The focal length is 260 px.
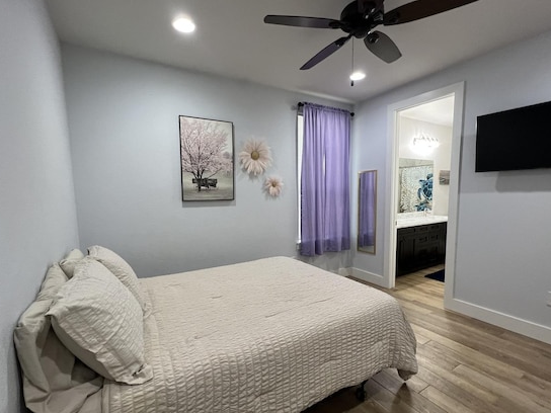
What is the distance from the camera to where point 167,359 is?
3.61 ft

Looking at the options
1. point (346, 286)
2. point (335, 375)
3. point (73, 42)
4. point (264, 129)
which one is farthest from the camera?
point (264, 129)

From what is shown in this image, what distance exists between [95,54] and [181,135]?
0.98m

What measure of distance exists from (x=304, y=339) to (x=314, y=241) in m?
2.38

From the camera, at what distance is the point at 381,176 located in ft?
12.1

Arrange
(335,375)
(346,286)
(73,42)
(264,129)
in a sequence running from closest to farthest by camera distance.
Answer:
(335,375) → (346,286) → (73,42) → (264,129)

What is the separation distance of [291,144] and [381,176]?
134cm

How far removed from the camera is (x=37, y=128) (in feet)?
4.38

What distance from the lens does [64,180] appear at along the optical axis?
1.90 meters

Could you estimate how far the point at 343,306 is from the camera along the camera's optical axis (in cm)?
161

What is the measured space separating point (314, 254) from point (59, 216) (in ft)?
9.54

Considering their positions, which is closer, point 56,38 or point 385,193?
point 56,38

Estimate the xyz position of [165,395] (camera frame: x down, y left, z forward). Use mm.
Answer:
(748, 434, 976)

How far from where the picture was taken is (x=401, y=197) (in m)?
4.80

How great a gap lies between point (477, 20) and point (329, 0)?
122 cm

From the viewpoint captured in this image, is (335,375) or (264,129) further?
(264,129)

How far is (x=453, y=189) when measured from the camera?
2918 millimetres

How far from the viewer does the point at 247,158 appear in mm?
3153

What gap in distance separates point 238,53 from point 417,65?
73.7 inches

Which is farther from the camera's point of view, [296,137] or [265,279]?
[296,137]

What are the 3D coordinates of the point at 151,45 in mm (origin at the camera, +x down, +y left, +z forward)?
(-1426, 1104, 2347)

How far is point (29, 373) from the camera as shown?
0.84 meters

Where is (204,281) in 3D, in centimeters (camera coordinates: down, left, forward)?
(63, 59, 211)
